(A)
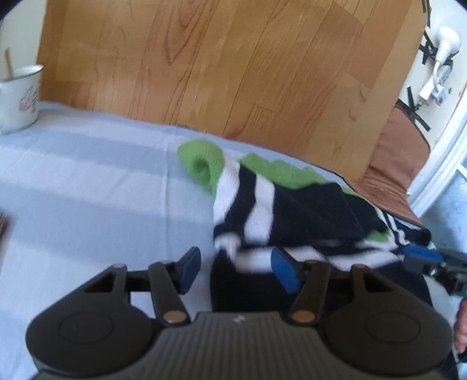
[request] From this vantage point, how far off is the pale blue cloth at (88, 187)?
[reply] Around 17.1 cm
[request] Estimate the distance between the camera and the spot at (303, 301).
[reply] Around 6.7 cm
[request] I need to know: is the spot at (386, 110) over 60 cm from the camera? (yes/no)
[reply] No
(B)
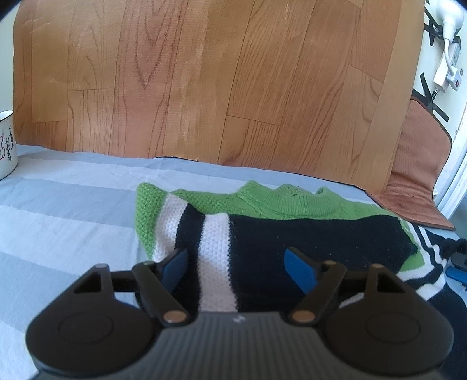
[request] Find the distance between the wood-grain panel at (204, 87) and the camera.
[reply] Around 26.4 cm
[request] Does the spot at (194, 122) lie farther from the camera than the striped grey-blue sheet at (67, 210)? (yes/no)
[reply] Yes
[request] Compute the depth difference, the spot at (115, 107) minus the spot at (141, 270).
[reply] Around 16.6 cm
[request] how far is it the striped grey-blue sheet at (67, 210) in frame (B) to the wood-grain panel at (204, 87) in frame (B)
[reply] Around 22.8 cm
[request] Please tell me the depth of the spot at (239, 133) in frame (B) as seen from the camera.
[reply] Around 30.9 cm
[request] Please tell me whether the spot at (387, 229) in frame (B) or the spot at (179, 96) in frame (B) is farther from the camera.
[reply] The spot at (179, 96) in frame (B)
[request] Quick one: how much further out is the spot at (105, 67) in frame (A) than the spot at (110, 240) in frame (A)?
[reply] Around 10.2 cm
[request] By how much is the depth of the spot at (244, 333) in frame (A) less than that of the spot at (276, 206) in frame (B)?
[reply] 18.2 cm
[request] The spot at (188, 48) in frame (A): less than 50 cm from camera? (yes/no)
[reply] Yes
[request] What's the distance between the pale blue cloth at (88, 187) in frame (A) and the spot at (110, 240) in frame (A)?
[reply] Around 6.6 cm
